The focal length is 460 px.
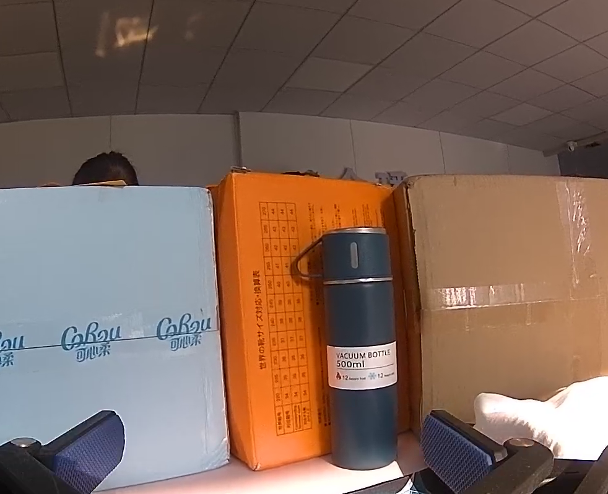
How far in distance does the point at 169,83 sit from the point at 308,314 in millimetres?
3507

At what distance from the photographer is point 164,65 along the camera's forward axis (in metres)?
3.160

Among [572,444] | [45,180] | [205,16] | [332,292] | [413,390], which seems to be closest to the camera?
[572,444]

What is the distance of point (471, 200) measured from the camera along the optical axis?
1.511ft

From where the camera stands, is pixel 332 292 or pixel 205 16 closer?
pixel 332 292

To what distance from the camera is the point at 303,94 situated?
13.040 ft

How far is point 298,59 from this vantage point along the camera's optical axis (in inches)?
130.12

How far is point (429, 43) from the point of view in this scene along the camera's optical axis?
309.1cm

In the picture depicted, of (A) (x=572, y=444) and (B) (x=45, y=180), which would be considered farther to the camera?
(B) (x=45, y=180)

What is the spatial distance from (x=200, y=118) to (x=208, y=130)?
151 millimetres

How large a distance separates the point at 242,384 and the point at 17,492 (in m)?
0.351

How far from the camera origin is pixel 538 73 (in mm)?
3429

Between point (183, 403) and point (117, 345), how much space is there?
8.1 centimetres

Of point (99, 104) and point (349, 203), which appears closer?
point (349, 203)

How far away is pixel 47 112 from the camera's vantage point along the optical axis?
3516mm

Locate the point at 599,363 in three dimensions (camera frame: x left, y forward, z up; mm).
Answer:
(-342, 441, -120)

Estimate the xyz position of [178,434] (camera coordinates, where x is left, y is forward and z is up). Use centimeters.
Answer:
(11.3, 38.5, -16.9)

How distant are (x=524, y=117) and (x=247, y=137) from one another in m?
2.908

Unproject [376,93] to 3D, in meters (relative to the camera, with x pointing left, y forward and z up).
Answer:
(-0.660, 4.009, 1.394)

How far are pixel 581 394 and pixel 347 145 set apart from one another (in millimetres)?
4352

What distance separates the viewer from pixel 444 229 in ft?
1.493

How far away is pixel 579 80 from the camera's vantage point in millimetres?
3440

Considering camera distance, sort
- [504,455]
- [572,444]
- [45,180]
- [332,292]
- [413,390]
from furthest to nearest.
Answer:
1. [45,180]
2. [413,390]
3. [332,292]
4. [572,444]
5. [504,455]
